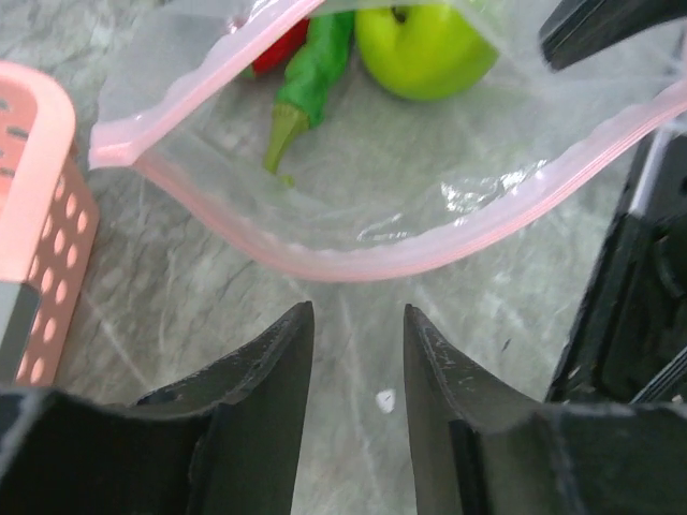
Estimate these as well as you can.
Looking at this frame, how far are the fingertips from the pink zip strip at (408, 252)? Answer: 3.3 cm
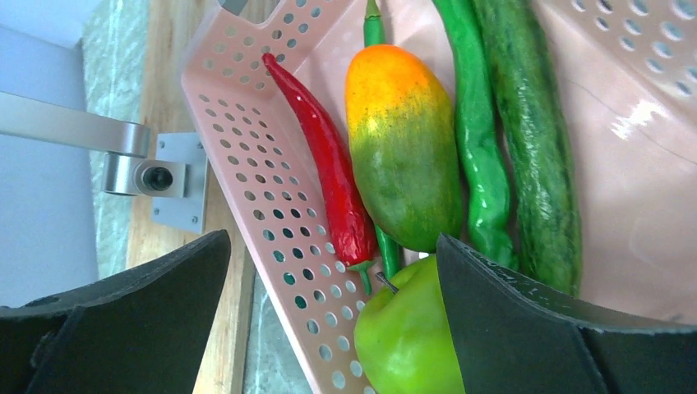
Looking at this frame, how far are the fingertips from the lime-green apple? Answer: 5.2 cm
